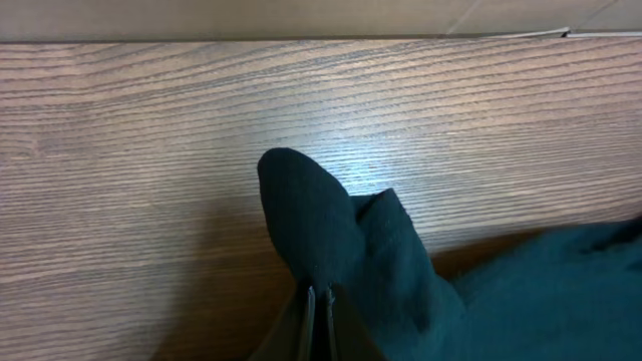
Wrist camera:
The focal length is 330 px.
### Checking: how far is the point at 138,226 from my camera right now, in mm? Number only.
229

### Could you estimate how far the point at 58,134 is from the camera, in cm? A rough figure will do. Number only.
23

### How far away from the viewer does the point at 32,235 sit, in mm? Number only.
219

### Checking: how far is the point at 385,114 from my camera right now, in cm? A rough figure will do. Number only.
26

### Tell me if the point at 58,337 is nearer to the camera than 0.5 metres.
yes

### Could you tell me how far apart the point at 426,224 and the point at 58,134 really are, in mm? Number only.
279

